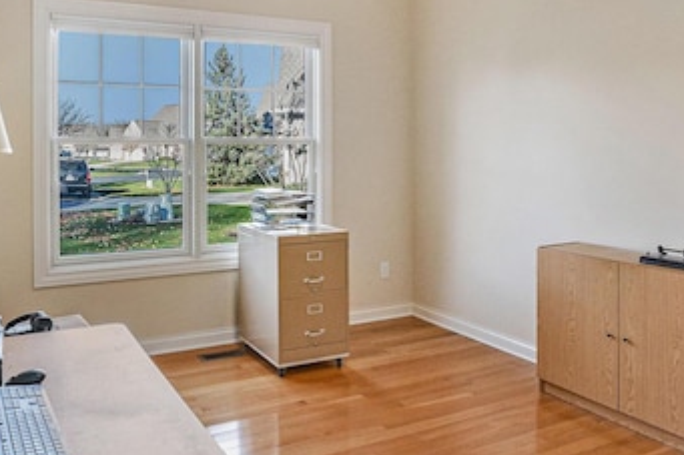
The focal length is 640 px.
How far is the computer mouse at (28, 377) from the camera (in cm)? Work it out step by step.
Edge pixels: (8, 379), (46, 377)
Actual size ~ 9.4 cm
Apparent size = sqrt((46 - 8)**2 + (379 - 377)**2) = 38 px
Depth = focal length * actual size / apparent size = 640 * 9.4 / 38 = 158.3 cm
